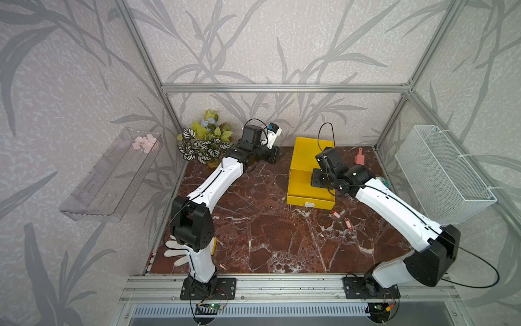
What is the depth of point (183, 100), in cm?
103.0
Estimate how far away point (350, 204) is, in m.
0.98
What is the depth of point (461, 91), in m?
0.73
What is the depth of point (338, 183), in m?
0.55
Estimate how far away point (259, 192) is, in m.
1.03
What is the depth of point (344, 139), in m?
1.25
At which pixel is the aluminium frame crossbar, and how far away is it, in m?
(166, 89), 0.952 m
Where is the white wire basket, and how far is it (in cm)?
(461, 195), 58.9 cm
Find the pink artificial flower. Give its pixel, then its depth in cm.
(146, 143), 78.2 cm
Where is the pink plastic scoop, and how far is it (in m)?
(359, 159), 1.151 m
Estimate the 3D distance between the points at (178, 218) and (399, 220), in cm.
51.8
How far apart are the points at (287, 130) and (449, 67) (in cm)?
75.1
